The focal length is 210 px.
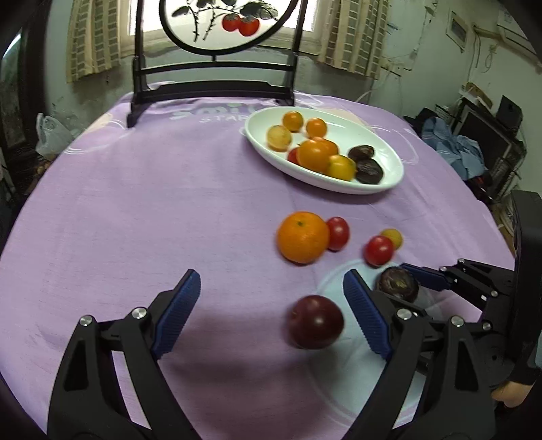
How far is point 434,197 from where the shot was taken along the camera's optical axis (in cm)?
27.5

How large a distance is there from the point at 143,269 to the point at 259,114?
0.948 ft

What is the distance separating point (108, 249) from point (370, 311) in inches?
8.13

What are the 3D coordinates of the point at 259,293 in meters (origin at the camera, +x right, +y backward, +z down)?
(-0.009, -0.153, 0.061)

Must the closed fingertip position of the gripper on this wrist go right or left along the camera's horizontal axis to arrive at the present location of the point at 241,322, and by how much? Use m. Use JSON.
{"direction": "left", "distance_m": 0.021}

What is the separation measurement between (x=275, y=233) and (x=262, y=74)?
0.990 m

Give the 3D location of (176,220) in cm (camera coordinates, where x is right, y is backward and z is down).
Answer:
(-9.1, -18.7, 0.5)

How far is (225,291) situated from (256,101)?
42.3cm

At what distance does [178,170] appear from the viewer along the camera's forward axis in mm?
237

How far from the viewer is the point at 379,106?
1.032 metres

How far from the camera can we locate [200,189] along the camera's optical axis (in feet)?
0.727

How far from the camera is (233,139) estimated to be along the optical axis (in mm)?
296

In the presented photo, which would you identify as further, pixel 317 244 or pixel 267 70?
pixel 267 70

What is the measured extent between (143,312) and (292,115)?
343mm

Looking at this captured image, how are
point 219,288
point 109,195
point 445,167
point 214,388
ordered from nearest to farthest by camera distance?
1. point 214,388
2. point 219,288
3. point 109,195
4. point 445,167

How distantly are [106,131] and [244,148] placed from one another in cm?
28.7

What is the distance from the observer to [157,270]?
0.149m

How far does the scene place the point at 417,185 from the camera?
28.3 centimetres

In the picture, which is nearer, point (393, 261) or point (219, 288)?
point (219, 288)

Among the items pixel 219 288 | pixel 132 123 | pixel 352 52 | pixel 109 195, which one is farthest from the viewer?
pixel 352 52

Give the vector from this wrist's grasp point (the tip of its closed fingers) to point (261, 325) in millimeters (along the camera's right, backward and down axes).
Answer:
(-7, -5, 46)

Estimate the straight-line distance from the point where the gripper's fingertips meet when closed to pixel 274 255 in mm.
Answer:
48

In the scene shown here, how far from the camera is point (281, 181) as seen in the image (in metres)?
0.246

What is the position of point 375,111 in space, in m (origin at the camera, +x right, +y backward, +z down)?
(0.320, -0.523, -0.314)

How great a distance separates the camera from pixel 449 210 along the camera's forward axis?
26.1cm

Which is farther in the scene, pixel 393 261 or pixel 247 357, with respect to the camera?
pixel 393 261

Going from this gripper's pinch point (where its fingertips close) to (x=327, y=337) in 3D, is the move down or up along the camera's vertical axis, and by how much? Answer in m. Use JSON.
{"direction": "down", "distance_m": 0.042}
